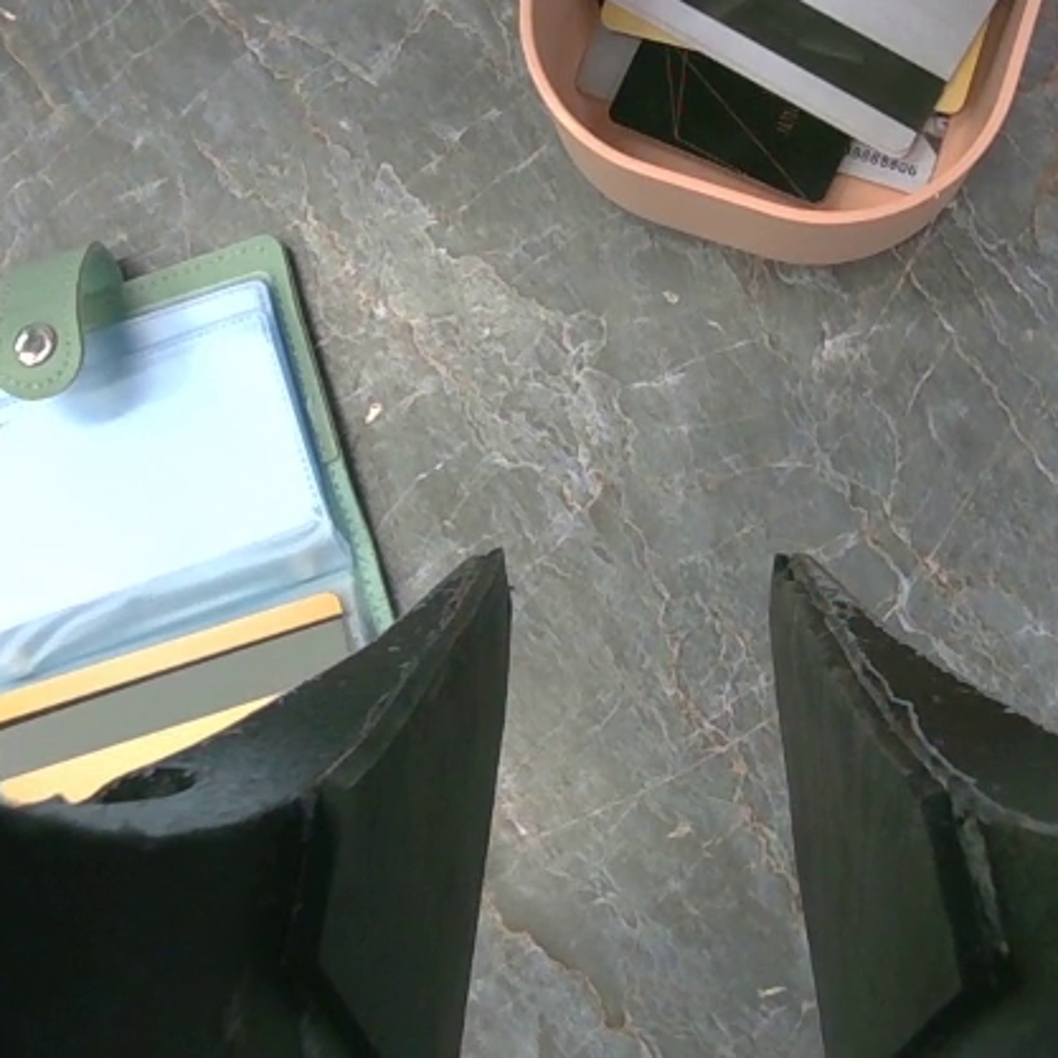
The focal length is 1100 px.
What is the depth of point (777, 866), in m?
0.24
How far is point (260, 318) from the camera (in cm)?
25.5
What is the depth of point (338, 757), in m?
0.08
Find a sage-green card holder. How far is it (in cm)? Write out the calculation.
Location: (135, 511)
Endpoints: (57, 254), (171, 638)
Size in pixels = sqrt((171 - 57)^2 + (638 - 254)^2) = 401 px
Real size ≈ 9.1 cm
Depth = focal length * real size / size in pixels = 1100 * 9.1 / 401 = 25.0 cm
